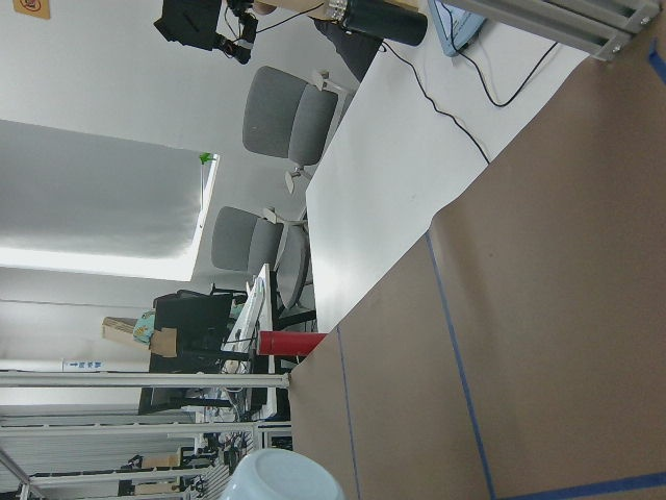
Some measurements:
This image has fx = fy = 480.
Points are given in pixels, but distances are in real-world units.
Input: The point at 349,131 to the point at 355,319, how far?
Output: 64.4 cm
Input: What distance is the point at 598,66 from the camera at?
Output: 49.8 cm
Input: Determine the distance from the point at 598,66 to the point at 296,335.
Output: 98.6 cm
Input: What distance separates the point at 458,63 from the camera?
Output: 93.1 cm
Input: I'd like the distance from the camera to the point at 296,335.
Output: 130.2 cm
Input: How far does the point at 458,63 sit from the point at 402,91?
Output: 22.2 cm
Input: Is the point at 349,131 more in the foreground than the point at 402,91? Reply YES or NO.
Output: NO
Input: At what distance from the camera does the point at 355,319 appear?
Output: 101.3 cm
